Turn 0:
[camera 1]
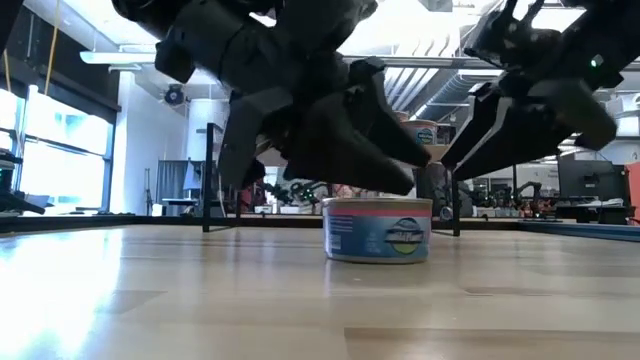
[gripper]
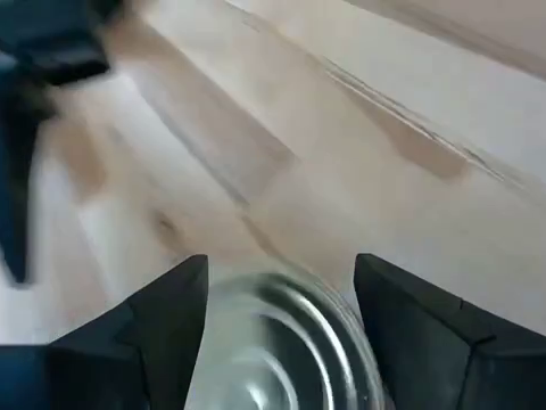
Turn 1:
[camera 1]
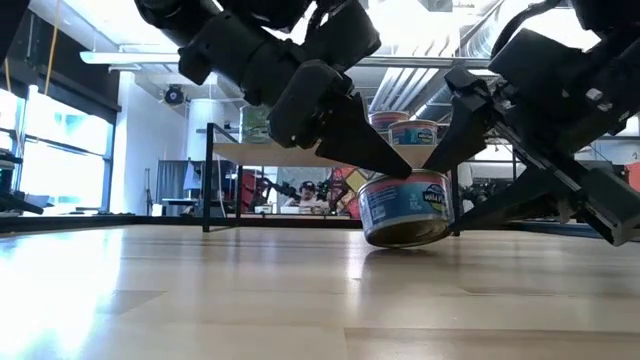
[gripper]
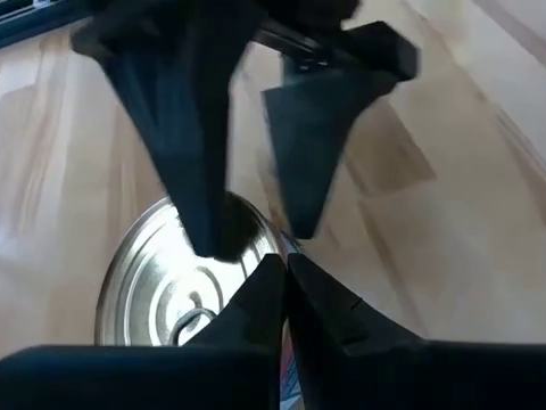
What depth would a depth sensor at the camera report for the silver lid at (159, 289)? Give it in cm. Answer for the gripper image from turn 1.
13.2 cm
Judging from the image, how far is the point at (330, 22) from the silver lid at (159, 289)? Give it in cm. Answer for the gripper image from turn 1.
12.1 cm
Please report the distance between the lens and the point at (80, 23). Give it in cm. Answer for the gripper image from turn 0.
12.5 cm
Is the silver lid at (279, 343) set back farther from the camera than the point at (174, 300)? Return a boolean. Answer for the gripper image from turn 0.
True
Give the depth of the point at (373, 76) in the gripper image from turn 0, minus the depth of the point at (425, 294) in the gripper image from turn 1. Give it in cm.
2.8 cm
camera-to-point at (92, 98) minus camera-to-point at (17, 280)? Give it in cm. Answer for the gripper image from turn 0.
18.4 cm
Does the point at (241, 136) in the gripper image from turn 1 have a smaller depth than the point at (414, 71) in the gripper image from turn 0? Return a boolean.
False
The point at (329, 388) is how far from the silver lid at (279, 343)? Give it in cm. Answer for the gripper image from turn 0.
2.6 cm
